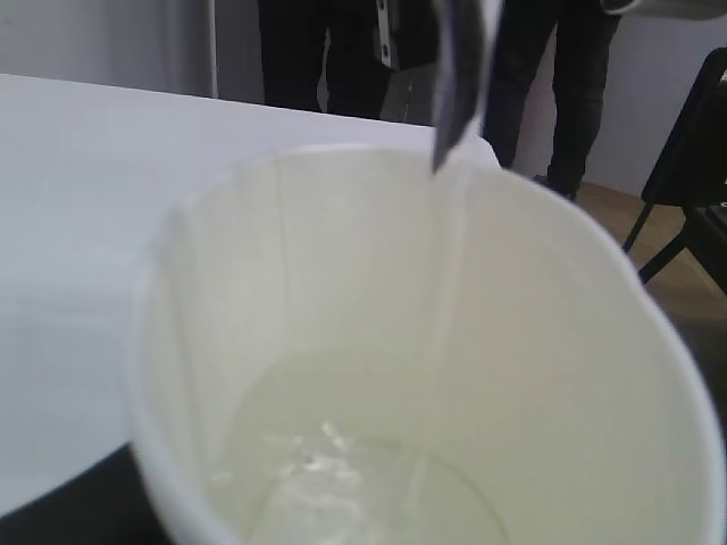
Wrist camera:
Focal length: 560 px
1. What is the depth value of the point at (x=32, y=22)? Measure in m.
about 0.777 m
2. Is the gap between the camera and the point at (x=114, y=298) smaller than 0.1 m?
no
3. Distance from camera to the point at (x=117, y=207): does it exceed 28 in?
no
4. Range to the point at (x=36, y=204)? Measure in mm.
about 350 mm
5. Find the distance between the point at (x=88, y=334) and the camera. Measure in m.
about 0.263 m
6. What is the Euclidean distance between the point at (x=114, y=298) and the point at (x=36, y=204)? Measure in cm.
about 11.1 cm
